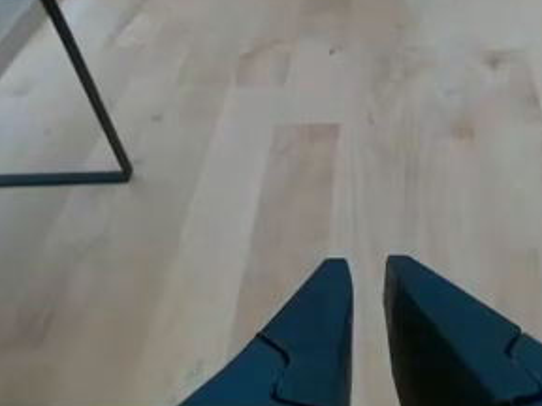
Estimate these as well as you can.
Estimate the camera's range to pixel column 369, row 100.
About 44.5 cm.

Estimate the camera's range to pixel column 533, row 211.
About 34.6 cm.

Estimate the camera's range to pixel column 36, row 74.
About 55.9 cm.

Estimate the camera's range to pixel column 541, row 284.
About 31.4 cm.

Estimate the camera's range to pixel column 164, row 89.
About 50.6 cm.

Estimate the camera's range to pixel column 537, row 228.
About 33.9 cm.

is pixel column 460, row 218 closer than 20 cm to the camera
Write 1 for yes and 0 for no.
0

